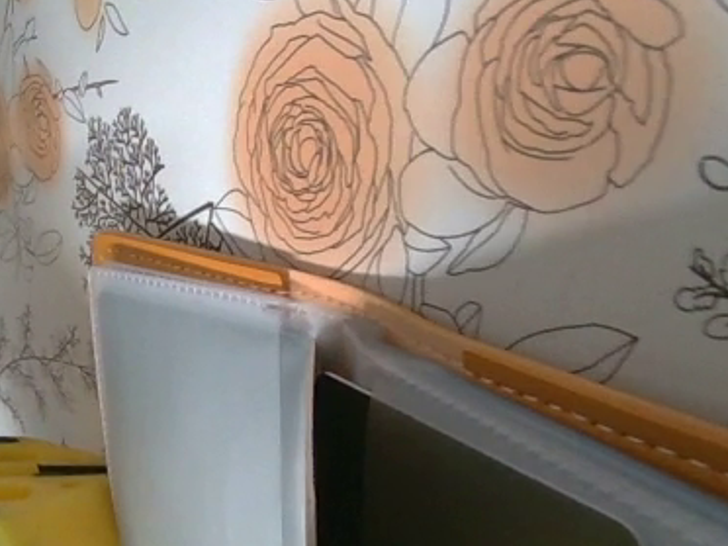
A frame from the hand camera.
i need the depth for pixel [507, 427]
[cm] Approximately 8.8 cm.
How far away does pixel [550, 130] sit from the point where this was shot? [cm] Looks like 8.7 cm.
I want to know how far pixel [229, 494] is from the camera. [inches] About 5.2 in from the camera.
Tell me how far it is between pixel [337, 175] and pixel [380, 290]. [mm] Somewhere around 18 mm.
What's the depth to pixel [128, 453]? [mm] About 153 mm.
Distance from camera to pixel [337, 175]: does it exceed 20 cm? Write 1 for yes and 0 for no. 0
